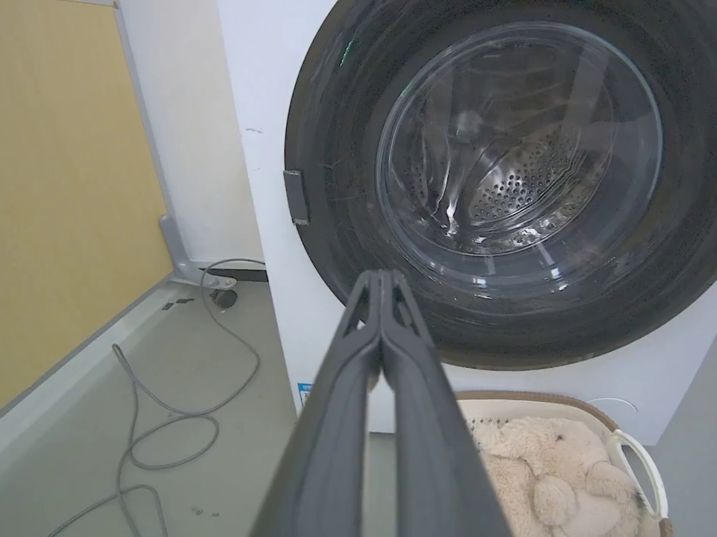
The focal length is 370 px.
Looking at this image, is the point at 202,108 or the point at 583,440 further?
the point at 202,108

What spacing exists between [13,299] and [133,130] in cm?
47.3

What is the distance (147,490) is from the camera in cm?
63.9

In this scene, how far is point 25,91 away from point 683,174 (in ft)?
3.42

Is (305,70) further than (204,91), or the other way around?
(204,91)

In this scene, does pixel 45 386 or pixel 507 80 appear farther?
pixel 45 386

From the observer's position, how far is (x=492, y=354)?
1.557 feet

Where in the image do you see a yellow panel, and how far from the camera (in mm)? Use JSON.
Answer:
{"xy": [27, 187], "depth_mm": 724}

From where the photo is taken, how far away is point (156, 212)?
1.06 meters

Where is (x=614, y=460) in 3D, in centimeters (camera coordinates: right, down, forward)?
(33.5, 25.4, 44.9)

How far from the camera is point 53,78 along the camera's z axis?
0.74m

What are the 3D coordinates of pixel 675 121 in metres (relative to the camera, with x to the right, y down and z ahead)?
(0.310, -0.144, 0.320)

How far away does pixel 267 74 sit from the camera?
38.5cm

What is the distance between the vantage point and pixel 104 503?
2.048 ft

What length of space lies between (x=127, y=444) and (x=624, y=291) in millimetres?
875

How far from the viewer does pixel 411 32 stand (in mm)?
329

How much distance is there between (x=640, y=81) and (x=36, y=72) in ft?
3.24

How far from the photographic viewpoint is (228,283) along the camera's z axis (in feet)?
3.69
